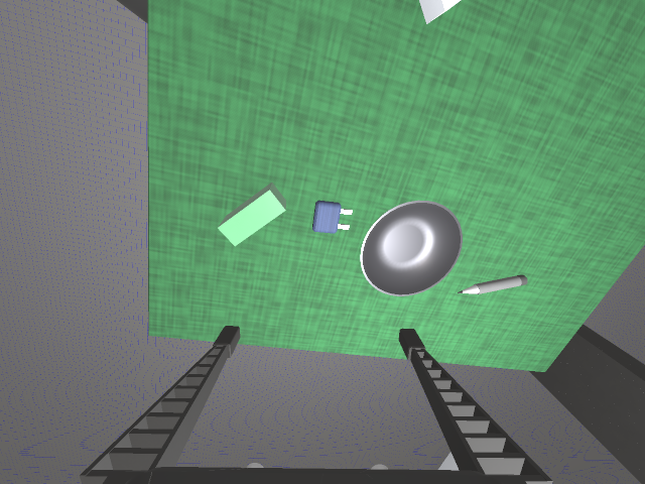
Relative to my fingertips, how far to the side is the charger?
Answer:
Right by 11 mm
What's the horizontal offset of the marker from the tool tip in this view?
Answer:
Right by 293 mm
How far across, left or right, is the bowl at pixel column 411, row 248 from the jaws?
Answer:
Right by 139 mm
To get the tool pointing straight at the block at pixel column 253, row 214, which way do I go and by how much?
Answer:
Left by 79 mm, then up by 48 mm
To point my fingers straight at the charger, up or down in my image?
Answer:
Up
